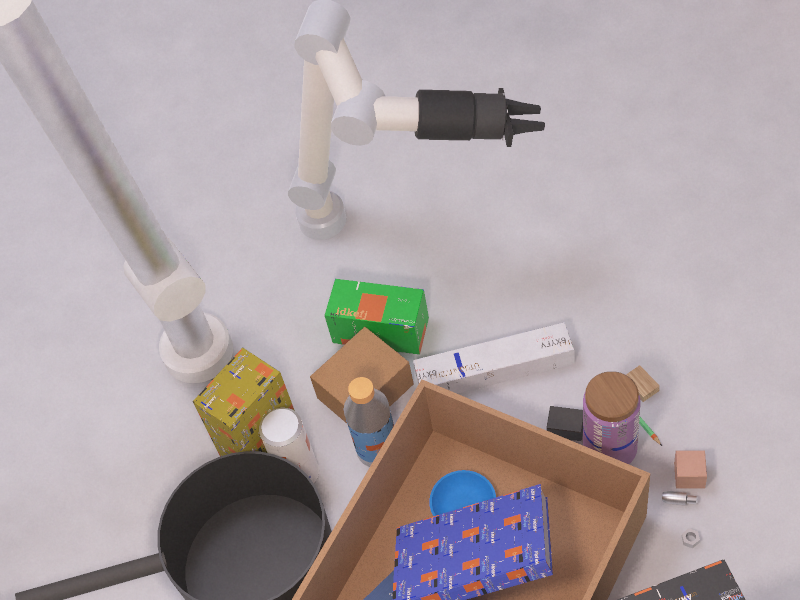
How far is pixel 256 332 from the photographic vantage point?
73.60 inches

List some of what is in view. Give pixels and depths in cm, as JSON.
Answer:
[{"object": "pot", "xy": [225, 535], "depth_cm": 170.2}, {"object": "block", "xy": [644, 383], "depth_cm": 174.1}]

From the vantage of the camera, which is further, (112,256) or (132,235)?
(112,256)

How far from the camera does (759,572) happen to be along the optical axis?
1.601 m

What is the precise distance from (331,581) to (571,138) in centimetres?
77.2

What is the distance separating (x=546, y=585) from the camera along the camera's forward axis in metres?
1.619

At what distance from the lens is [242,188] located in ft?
6.605

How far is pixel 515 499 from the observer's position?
1555 mm

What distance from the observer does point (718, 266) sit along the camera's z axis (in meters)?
1.842

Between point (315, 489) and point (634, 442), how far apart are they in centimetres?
39.4

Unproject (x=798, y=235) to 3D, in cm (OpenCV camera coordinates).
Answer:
(54.8, -8.9, 185.5)

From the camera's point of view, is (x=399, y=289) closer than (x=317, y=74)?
No

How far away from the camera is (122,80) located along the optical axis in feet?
7.100

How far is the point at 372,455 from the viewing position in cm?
170.4

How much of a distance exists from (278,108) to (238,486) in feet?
2.170

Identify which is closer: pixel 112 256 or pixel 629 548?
pixel 629 548

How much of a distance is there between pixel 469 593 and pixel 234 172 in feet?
2.684

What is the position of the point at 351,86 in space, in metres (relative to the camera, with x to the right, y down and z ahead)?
(-0.057, -0.253, 1.598)
